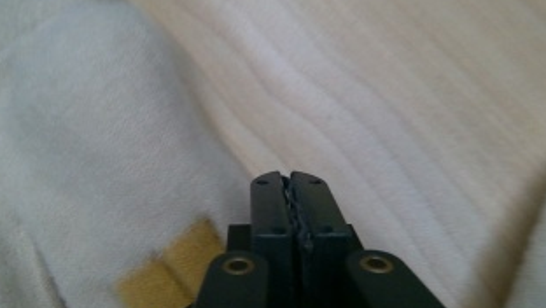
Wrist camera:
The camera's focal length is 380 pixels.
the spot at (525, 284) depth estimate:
13.4 cm.
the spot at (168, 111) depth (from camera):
11.6 cm.
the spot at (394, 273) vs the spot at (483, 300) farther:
The spot at (483, 300).
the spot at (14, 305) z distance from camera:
11.5 cm.
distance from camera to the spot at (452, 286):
13.2 cm.
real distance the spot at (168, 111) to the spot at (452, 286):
11.2 cm.
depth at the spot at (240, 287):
6.2 cm.
